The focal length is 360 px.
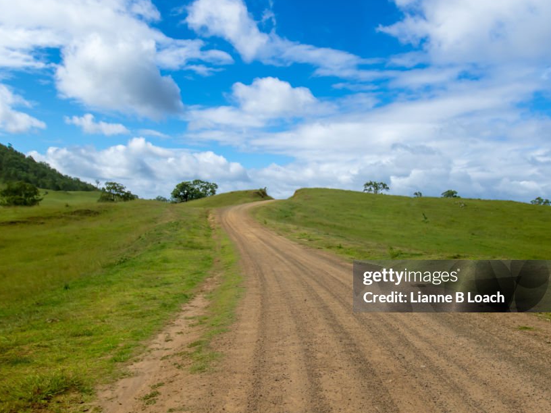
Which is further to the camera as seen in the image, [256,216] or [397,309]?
[256,216]

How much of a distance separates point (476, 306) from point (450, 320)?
1928 mm

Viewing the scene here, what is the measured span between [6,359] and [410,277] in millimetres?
15898

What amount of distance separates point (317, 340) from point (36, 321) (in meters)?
10.3

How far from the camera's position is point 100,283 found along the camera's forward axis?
1937cm

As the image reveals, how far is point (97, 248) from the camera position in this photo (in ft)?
116

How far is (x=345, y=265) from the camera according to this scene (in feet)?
71.4

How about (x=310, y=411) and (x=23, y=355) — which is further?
(x=23, y=355)

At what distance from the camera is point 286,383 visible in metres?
7.22

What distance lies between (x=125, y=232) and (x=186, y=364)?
3831 cm

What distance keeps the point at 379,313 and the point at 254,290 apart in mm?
6027

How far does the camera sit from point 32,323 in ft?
42.0

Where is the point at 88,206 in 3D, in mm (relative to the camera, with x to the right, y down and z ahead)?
(-30970, 127, 60497)

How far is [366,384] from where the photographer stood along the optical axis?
6995 mm

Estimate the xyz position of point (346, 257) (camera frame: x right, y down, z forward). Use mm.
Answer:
(4930, 3571, 24821)

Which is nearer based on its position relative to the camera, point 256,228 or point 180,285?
point 180,285

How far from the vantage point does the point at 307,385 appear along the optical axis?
23.2 feet

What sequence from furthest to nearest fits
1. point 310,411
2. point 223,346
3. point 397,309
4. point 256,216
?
point 256,216 > point 397,309 > point 223,346 > point 310,411

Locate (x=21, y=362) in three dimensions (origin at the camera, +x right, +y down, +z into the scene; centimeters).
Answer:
(-640, 395, 922)

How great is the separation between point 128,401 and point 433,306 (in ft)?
32.3

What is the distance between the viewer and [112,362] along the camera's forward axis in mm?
9066

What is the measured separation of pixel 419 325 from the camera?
10320 millimetres

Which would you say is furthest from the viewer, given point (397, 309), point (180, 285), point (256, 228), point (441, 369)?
point (256, 228)
